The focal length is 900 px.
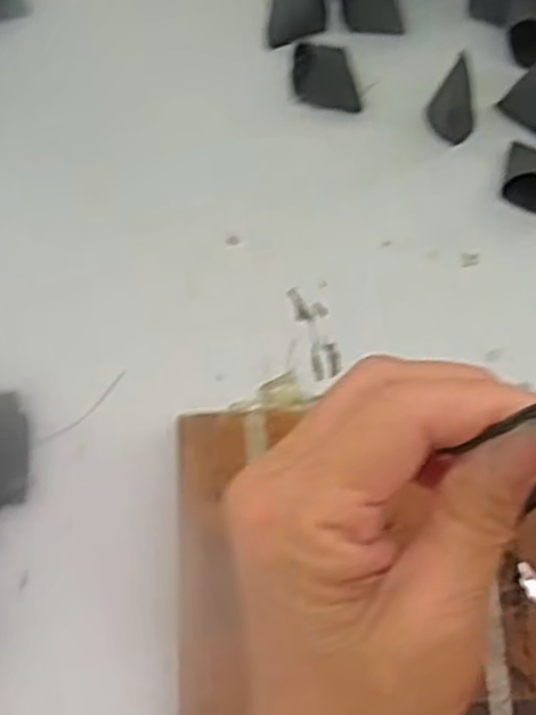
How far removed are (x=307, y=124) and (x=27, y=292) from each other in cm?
18.1

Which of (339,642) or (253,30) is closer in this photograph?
(339,642)

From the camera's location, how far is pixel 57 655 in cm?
40.3

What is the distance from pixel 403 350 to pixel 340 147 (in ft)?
0.42

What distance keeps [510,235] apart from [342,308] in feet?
0.33

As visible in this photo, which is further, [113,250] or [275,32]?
[275,32]

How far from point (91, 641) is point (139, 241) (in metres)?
0.20

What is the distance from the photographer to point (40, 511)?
0.42 m

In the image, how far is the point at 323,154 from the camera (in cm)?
50.3

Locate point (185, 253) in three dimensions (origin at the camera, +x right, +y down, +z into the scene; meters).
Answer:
(-0.043, -0.054, 0.476)

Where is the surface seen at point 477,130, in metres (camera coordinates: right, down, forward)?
(0.118, -0.127, 0.508)

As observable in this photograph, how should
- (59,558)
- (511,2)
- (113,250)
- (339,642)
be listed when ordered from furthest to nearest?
(511,2) > (113,250) > (59,558) > (339,642)

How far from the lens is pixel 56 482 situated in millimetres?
428

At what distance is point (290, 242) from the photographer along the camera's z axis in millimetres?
482

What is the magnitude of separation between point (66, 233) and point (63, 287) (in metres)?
0.04

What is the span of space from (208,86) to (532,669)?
359 mm

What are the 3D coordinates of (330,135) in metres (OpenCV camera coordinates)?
(0.035, -0.124, 0.508)

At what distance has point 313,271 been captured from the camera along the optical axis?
1.563 ft

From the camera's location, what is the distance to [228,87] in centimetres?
52.4

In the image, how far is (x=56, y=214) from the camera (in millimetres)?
490

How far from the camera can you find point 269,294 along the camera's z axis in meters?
0.47

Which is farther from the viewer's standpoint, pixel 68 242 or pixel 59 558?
pixel 68 242

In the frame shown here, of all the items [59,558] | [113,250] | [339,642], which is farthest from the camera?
[113,250]
